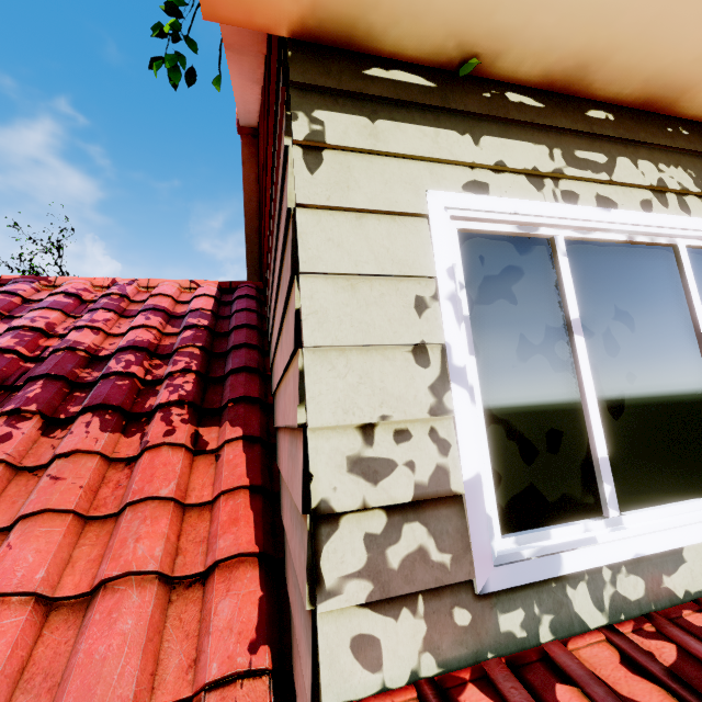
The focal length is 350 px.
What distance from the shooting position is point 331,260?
3.90 ft

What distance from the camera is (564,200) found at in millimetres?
1532

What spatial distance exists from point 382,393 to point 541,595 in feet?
2.76

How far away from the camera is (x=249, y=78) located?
2.99 m

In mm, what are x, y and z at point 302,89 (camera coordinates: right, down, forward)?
(-183, -979, 1313)

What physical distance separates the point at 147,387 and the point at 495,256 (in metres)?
2.85

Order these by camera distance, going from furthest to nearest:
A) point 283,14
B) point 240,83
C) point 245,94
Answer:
point 245,94, point 240,83, point 283,14

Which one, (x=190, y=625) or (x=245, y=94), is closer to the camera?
(x=190, y=625)

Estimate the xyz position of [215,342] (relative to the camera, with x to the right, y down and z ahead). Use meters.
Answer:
(-1.41, -0.09, 3.65)

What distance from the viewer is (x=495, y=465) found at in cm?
125

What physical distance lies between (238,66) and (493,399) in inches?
122

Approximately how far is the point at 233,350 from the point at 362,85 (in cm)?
263

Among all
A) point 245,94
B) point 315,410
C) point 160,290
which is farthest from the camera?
point 160,290

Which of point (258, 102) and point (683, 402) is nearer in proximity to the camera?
point (683, 402)

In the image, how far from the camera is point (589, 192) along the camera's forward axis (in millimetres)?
1587

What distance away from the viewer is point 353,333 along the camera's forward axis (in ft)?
3.79

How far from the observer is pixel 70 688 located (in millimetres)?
1337

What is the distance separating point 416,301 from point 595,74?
1.42 meters

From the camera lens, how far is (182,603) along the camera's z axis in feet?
5.54

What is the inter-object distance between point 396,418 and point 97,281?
486 centimetres

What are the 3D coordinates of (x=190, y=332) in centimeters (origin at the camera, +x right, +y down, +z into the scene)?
(-165, -19, 361)

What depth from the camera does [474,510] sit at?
114 centimetres

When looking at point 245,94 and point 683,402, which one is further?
point 245,94
